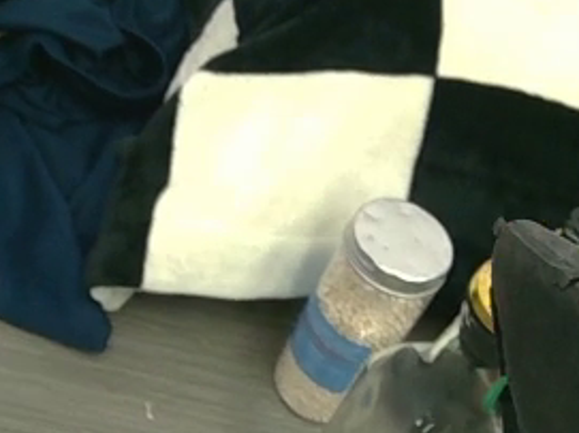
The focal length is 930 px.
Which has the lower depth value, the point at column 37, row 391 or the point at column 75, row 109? the point at column 37, row 391
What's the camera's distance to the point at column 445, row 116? around 548 millimeters
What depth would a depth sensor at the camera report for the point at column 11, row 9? around 652 millimeters
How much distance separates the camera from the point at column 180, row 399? around 566 millimeters
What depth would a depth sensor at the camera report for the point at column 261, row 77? around 548 millimeters
